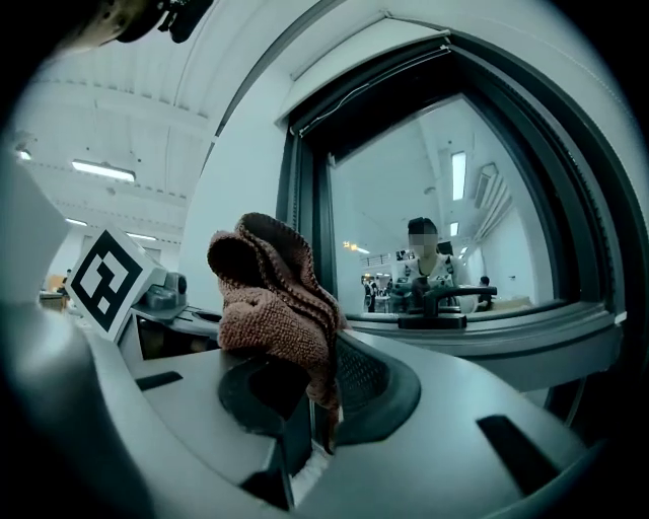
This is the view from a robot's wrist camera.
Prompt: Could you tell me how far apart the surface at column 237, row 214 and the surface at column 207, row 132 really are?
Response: 170.2 centimetres

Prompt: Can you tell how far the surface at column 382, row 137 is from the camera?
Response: 58.1 centimetres

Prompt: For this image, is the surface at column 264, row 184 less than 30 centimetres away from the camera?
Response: no

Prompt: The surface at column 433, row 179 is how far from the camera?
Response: 210.2 centimetres

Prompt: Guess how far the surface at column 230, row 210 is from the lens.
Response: 35.5 centimetres

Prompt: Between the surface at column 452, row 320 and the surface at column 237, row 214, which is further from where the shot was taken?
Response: the surface at column 237, row 214

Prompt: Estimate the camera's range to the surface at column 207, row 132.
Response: 108.9 centimetres

